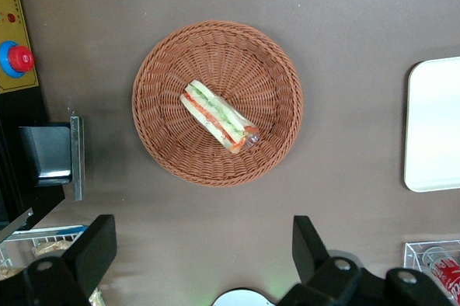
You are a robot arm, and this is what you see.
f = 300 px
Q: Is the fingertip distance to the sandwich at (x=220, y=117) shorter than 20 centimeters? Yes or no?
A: no
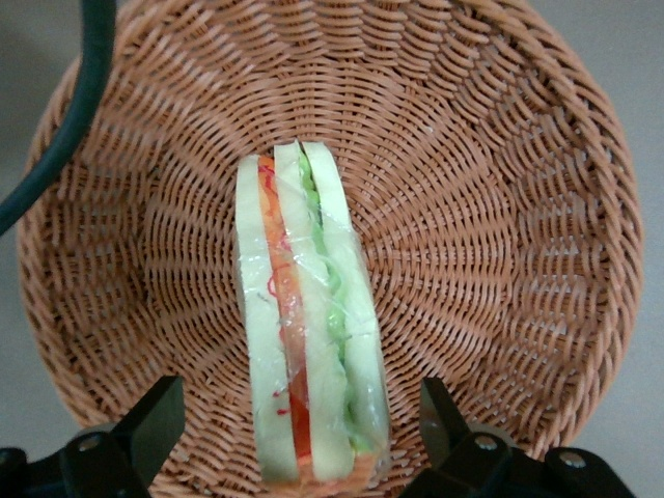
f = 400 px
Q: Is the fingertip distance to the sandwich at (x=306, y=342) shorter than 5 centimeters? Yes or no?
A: yes
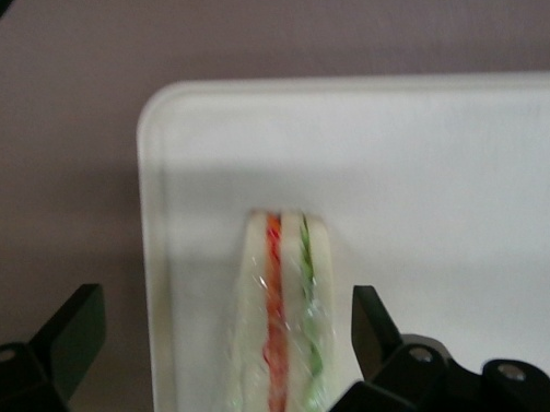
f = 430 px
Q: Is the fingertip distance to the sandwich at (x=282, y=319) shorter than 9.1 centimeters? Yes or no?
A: yes
